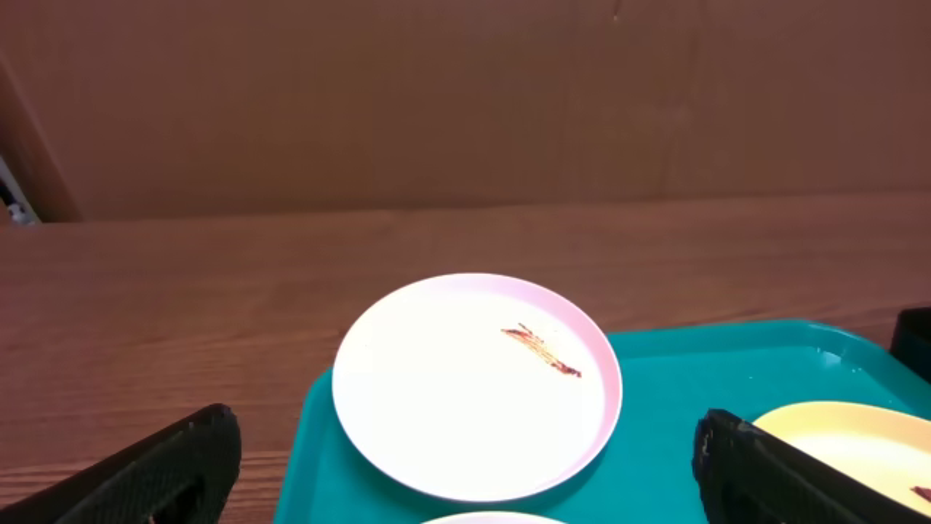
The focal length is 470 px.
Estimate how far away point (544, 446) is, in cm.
28.6
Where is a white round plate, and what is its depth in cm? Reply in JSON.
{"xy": [480, 421], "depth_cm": 30.3}
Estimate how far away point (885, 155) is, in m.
0.624
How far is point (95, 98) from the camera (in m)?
0.536
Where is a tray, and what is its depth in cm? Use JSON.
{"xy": [745, 368], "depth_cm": 34.8}
